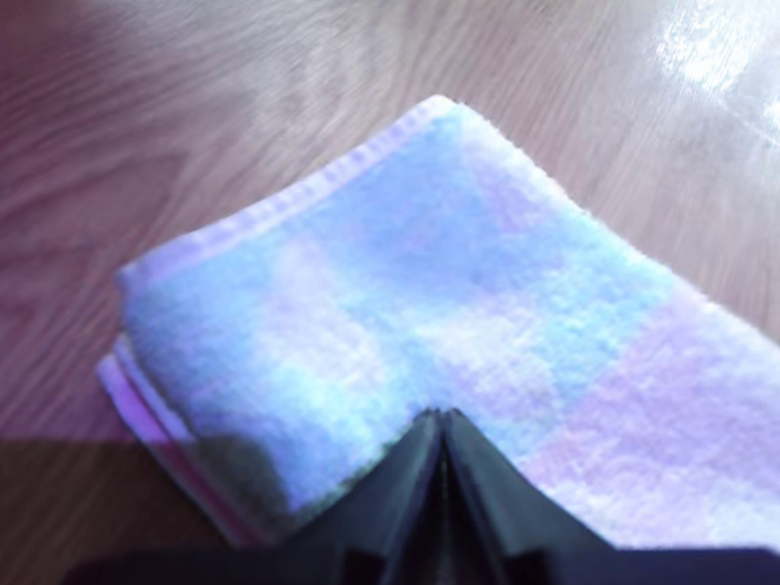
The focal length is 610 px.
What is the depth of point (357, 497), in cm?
9.3
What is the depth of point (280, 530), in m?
0.118
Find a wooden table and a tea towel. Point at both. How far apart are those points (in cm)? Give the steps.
Wooden table: at (184, 87), depth ~ 18.6 cm
Tea towel: at (440, 357), depth ~ 14.8 cm
Offset across the image ~ 10.9 cm
Depth offset = 18.6 - 14.8 = 3.8 cm
Total distance = sqrt(offset across the image**2 + depth offset**2) = sqrt(10.9**2 + 3.8**2) = 11.5 cm
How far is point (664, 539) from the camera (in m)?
0.135
